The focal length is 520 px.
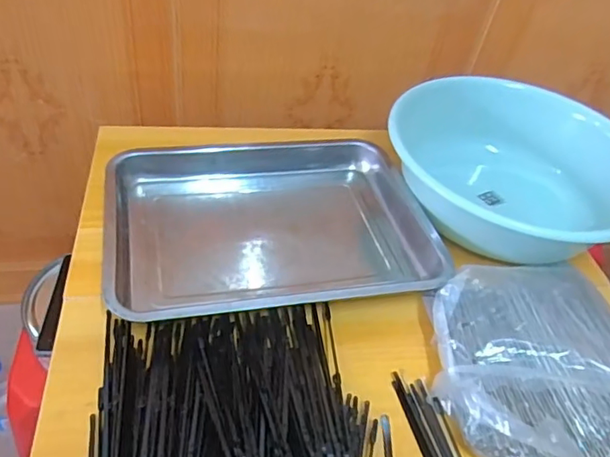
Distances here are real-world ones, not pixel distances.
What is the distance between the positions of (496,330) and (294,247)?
224 mm

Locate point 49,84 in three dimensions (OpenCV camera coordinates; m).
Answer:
(-0.375, -0.212, 0.738)

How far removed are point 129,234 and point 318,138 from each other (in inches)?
11.18

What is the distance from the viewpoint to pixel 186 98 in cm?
78.7

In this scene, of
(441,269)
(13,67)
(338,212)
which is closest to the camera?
(441,269)

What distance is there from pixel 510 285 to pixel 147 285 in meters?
0.368

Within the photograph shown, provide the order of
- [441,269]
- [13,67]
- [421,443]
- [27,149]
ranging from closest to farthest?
[421,443], [441,269], [13,67], [27,149]

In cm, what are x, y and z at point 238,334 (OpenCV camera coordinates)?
(-6.2, 9.9, 48.2)

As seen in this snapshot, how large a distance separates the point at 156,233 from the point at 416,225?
0.952 feet

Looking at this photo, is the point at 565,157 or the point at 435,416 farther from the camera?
the point at 565,157

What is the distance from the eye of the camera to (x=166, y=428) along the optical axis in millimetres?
393

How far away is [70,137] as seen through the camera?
81.0 cm

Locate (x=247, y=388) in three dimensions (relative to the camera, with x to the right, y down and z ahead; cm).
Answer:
(-4.7, 13.1, 42.3)

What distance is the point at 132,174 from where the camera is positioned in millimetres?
616

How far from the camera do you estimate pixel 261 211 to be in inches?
24.62

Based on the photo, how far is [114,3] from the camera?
672 millimetres

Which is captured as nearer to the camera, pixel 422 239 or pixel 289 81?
pixel 422 239

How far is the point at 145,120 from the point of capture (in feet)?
2.626

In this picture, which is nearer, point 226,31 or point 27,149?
point 226,31

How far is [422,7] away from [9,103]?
24.85 inches

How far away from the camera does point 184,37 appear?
0.719m

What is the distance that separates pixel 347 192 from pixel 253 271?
17.9 cm

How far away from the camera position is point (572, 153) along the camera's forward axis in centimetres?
68.3
